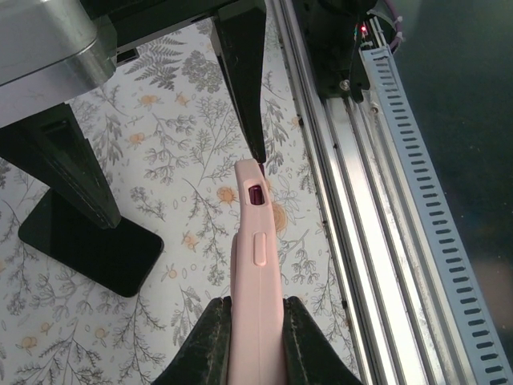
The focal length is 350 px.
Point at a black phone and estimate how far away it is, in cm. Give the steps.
Position in the image: (91, 249)
Opposite edges: (34, 208), (150, 271)
Span in pixels = √((150 - 34)² + (271 - 208)²) = 132 px
True span ≈ 14.6 cm
Depth = focal length × true span / span in pixels = 350 × 14.6 / 132 = 38.7 cm
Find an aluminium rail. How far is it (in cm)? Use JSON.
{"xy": [356, 208], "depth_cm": 40.3}
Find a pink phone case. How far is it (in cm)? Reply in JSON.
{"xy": [256, 241], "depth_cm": 10.4}
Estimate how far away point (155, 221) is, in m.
0.387
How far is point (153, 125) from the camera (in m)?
0.432
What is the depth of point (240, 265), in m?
0.096
